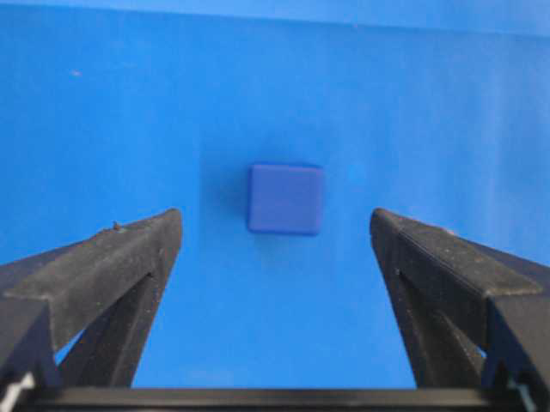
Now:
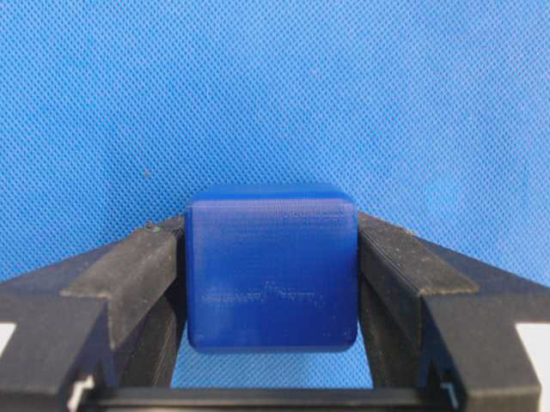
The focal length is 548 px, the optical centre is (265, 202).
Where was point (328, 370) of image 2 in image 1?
[303, 282]
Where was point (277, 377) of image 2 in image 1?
[276, 285]
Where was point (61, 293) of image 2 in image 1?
on the gripper
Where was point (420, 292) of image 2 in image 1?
on the gripper
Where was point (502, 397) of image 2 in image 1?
on the gripper
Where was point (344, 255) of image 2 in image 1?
moved
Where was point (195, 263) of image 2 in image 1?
moved
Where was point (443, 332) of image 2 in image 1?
on the gripper
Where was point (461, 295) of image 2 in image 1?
on the gripper
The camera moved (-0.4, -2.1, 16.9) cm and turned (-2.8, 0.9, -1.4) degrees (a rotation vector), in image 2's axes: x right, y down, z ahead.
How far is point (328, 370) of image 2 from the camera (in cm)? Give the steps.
In image 1: (303, 282)
Lens distortion: small
Corrected for the turn = (303, 282) rotated by (2.8, -0.9, 1.4) degrees = (293, 256)
Shift in y = 256 - 370 = -114 px
Pixels from centre = 256 - 202 = 54 px
Depth = (focal length * move down - pixels from centre * move ahead) / shift = (548 * (-2.1) - 54 * 16.9) / (-114) = (-1150.8 - 912.6) / (-114) = -2063.4 / (-114) = 18.1 cm
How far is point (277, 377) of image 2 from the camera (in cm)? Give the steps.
In image 1: (276, 285)
Lens distortion: small
Corrected for the turn = (276, 285) rotated by (2.8, -0.9, 1.4) degrees = (266, 258)
Shift in y = 258 - 377 = -119 px
Pixels from centre = 258 - 202 = 56 px
Depth = (focal length * move down - pixels from centre * move ahead) / shift = (548 * (-2.1) - 56 * 16.9) / (-119) = (-1150.8 - 946.4) / (-119) = -2097.2 / (-119) = 17.6 cm
